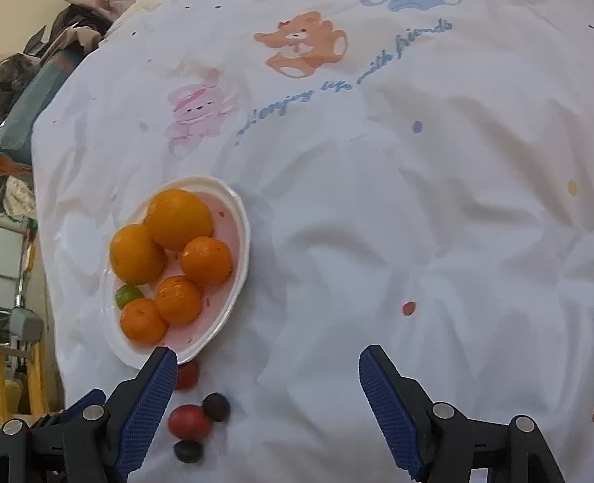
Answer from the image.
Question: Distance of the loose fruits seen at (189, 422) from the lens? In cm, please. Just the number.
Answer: 20.1

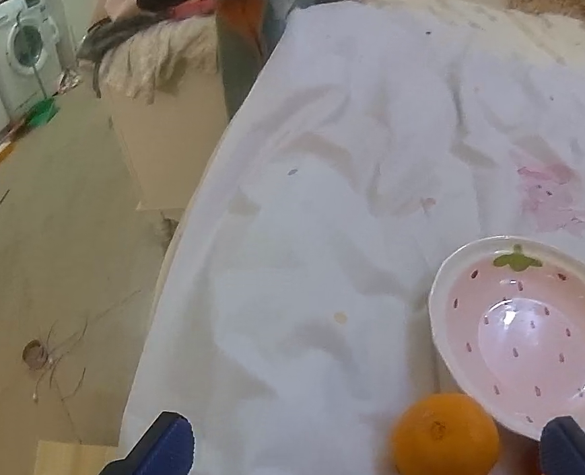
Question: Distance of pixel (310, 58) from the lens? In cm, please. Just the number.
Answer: 50.6

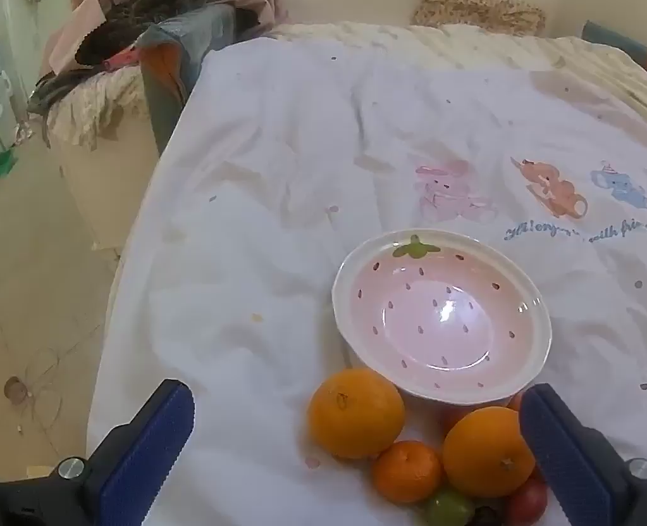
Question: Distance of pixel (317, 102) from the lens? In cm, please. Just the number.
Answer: 63.1

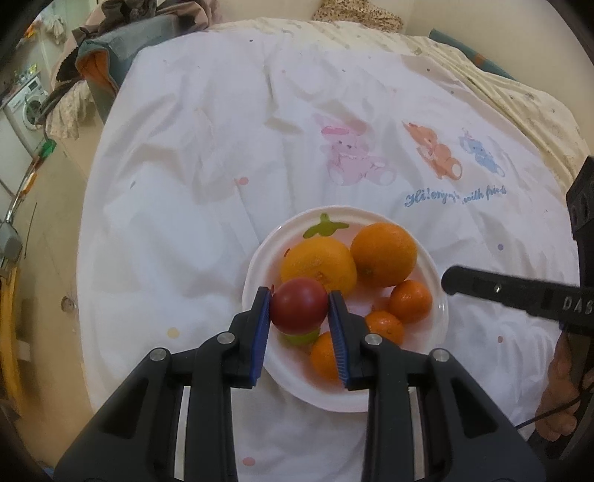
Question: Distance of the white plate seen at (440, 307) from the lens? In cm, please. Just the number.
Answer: 19.3

